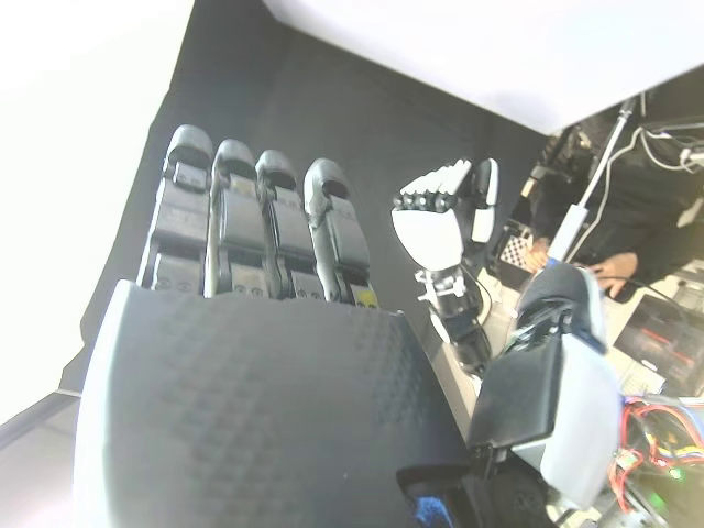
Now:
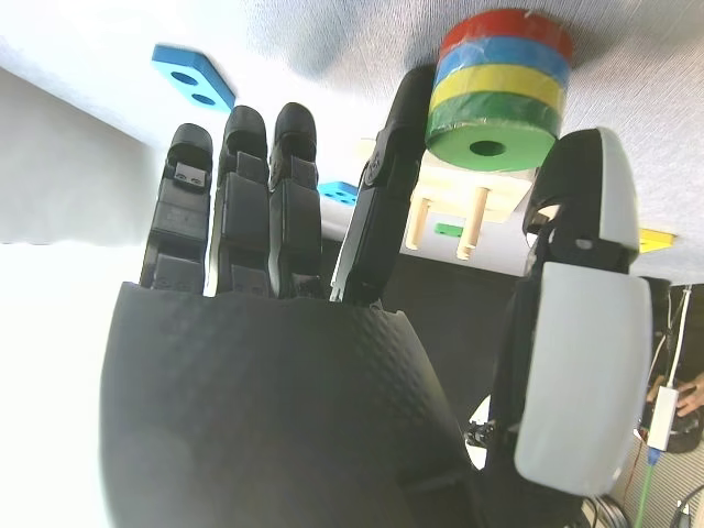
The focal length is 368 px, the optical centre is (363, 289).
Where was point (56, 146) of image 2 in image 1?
out of view
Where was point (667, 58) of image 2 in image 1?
out of view
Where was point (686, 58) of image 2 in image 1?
out of view
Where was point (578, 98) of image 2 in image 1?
out of view
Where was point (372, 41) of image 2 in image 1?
out of view
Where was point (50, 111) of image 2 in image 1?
out of view
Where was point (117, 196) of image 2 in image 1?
out of view
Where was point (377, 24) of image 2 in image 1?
out of view
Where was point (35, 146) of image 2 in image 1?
out of view
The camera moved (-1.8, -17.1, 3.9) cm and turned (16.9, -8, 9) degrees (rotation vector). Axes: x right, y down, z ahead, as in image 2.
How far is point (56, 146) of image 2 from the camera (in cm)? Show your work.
In image 1: out of view, so can't triangulate
Estimated depth ≈ 32.3 cm
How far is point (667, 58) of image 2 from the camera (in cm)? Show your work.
In image 1: out of view, so can't triangulate
Estimated depth ≈ 11.1 cm
